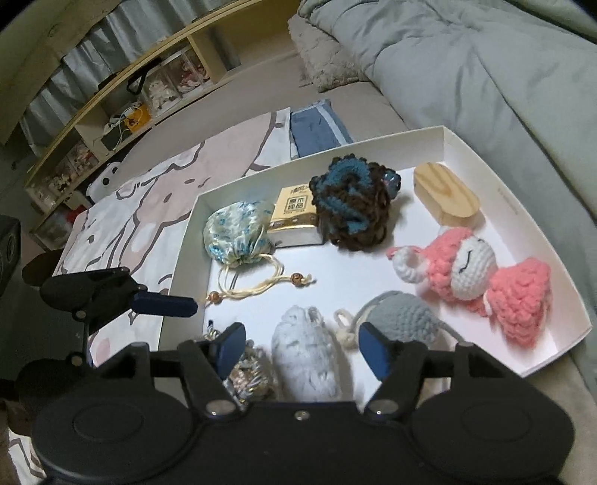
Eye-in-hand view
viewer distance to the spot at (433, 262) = 0.182 m.
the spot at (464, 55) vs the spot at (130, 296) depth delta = 0.068 m.
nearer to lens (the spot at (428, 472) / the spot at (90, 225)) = The spot at (428, 472).
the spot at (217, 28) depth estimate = 0.894 m.
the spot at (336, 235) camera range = 0.247 m.
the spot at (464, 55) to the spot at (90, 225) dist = 0.876 m.
